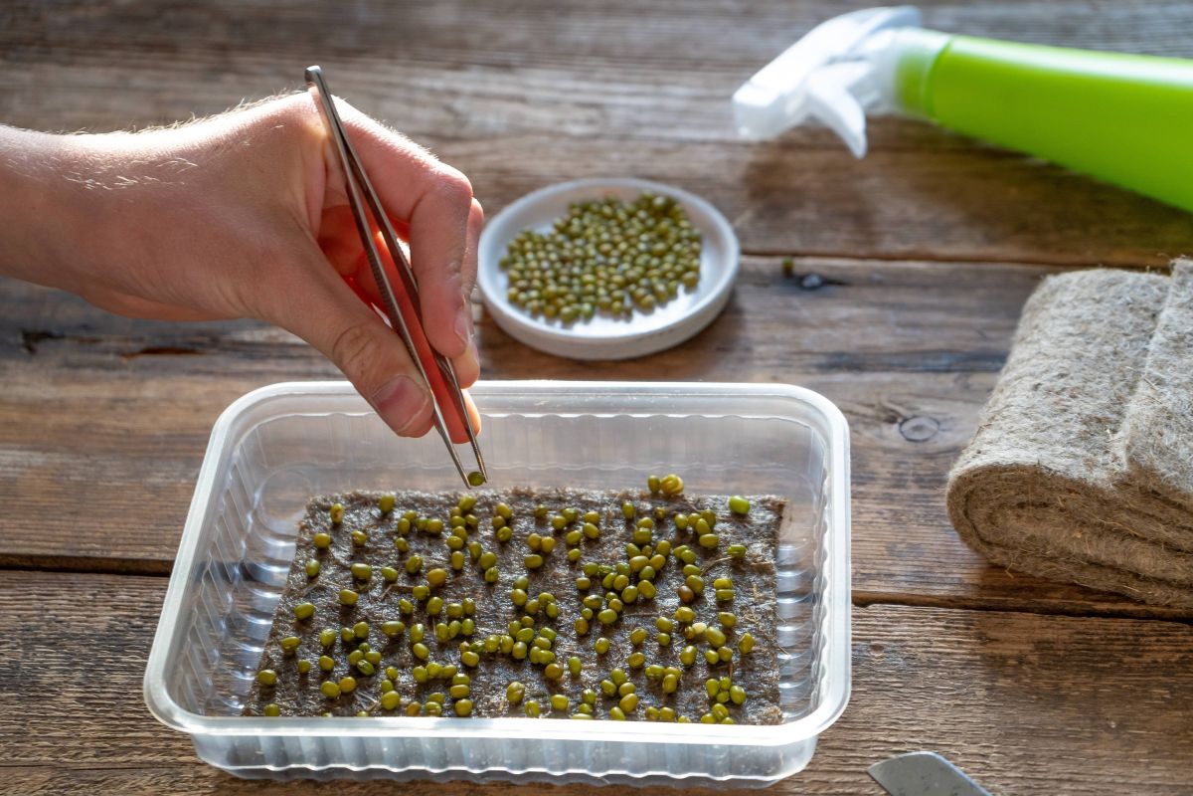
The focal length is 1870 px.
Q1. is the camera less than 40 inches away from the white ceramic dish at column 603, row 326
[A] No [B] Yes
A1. [B] Yes

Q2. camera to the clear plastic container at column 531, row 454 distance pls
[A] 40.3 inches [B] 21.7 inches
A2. [B] 21.7 inches

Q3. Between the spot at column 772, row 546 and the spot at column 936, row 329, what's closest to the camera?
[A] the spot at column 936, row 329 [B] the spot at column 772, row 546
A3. [B] the spot at column 772, row 546

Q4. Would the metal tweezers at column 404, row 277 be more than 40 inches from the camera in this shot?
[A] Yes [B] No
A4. [B] No

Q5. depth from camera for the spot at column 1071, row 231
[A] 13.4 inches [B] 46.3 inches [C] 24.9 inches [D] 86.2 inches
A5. [C] 24.9 inches

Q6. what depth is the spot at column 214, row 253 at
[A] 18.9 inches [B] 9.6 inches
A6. [A] 18.9 inches

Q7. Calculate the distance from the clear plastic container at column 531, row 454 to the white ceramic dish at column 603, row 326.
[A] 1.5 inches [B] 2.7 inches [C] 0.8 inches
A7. [B] 2.7 inches

